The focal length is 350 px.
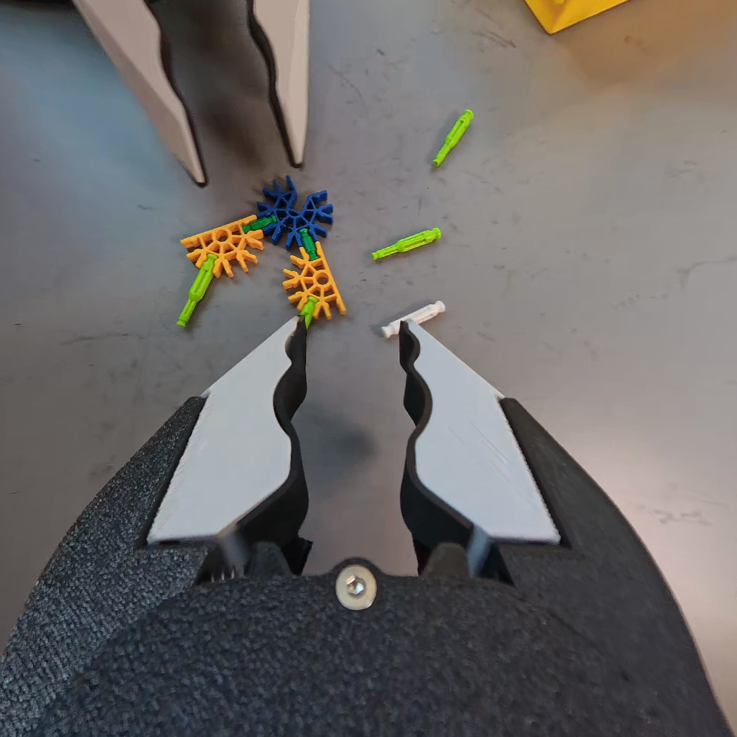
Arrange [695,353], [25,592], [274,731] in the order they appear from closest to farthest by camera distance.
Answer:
1. [274,731]
2. [25,592]
3. [695,353]

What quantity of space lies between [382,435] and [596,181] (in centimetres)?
18.6

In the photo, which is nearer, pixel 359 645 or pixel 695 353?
pixel 359 645

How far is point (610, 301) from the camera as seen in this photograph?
193 mm

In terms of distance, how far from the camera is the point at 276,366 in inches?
4.14

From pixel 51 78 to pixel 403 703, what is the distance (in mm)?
283

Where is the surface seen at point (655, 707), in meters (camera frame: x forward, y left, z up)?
(0.046, -0.035, -0.041)

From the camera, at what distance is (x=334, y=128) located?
0.615 feet

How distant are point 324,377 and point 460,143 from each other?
150mm

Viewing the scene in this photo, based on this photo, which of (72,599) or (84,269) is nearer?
(72,599)

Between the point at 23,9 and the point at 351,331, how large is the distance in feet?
0.796

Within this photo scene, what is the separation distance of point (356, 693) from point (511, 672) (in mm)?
19

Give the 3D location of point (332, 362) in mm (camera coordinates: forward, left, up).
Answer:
(171, 18, 4)

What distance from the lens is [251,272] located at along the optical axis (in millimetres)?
172

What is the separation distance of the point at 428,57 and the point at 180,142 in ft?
0.504

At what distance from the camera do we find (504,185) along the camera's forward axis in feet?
0.640

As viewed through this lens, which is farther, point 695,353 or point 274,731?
point 695,353

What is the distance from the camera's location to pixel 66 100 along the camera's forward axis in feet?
0.560

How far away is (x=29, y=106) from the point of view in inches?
6.62

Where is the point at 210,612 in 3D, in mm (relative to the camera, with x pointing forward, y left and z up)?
(49, 22, -34)

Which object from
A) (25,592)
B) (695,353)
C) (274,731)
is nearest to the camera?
(274,731)

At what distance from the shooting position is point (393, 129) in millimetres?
191

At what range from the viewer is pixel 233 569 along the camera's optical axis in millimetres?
66
